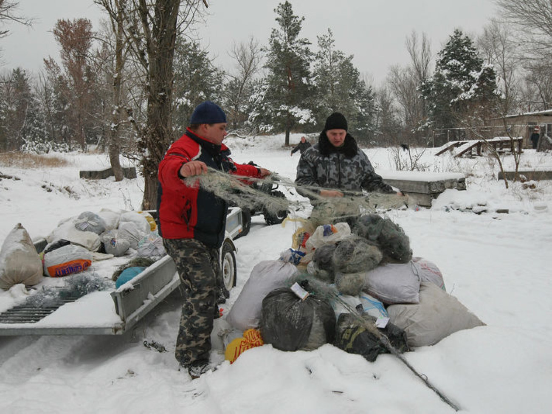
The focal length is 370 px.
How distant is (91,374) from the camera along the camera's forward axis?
8.69 ft

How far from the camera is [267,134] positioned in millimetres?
34656

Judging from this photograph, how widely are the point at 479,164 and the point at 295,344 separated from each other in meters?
13.5

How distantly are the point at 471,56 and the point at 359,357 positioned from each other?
3257 centimetres

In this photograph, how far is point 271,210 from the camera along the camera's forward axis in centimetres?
303

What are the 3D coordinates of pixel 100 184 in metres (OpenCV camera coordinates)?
(-6.95, -0.89, 14.73)

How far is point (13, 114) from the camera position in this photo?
33.3m

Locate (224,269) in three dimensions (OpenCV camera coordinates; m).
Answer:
(-0.59, 0.73, 4.30)

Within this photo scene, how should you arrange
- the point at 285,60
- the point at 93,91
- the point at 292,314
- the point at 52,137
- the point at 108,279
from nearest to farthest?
the point at 292,314 → the point at 108,279 → the point at 93,91 → the point at 285,60 → the point at 52,137

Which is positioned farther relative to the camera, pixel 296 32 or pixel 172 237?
pixel 296 32

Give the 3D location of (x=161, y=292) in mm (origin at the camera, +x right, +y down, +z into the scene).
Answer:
(-1001, 753, 3266)

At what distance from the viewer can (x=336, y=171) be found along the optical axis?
3.83m

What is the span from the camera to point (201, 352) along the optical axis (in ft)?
8.88

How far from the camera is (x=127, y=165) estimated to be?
1881cm

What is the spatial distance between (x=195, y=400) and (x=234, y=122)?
3227 centimetres

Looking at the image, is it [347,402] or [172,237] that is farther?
[172,237]

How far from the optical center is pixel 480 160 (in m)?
15.3

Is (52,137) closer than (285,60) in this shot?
No

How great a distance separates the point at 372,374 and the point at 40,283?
3441mm

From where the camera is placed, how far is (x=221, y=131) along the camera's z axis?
9.11 ft

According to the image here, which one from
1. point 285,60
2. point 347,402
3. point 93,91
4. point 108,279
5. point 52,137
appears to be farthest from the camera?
point 52,137

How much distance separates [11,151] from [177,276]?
69.1ft

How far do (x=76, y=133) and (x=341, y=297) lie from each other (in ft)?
144
